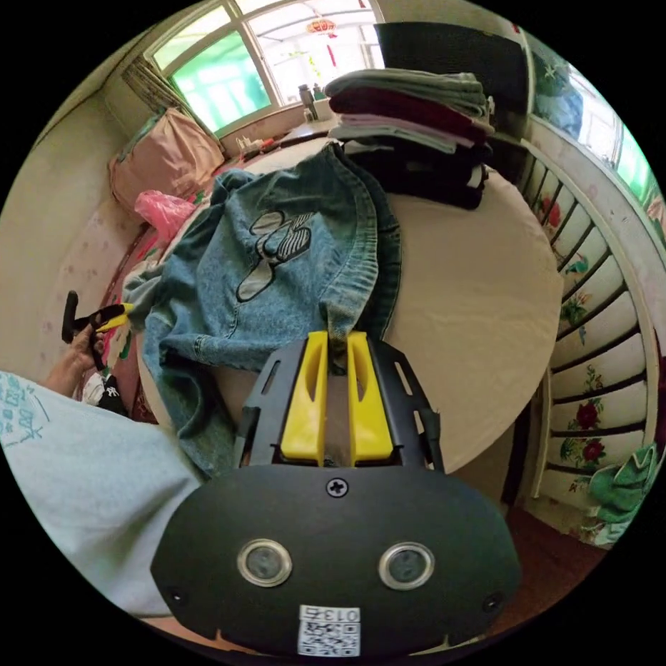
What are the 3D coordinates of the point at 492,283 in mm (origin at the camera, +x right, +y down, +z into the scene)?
(297, -94, 293)

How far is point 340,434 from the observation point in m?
0.258

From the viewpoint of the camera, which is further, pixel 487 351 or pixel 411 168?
pixel 411 168

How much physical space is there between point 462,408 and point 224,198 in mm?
849

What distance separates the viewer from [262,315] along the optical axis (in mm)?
351

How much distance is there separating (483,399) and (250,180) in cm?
85.1

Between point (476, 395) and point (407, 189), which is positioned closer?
point (476, 395)

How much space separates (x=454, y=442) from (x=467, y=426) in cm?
3.1

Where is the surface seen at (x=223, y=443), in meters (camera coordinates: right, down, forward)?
(-0.188, 0.187, 0.278)

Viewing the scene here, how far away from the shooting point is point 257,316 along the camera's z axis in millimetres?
353

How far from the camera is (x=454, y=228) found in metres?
0.355

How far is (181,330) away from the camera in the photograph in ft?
1.264

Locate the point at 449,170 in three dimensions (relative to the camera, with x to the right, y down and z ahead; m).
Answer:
(0.273, -0.383, 0.328)

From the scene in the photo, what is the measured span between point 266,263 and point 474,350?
0.426 metres

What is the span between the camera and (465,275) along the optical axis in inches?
12.29

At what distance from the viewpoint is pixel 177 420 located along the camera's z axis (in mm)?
298

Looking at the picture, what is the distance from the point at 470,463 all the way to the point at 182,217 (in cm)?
152.6

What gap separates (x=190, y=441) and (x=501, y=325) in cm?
58.3

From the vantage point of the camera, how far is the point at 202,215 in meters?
0.536

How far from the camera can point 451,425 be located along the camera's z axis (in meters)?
0.235

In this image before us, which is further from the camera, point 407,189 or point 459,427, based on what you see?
point 407,189

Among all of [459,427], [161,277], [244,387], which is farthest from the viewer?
[161,277]

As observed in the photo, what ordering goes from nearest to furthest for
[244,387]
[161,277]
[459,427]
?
[459,427] < [244,387] < [161,277]
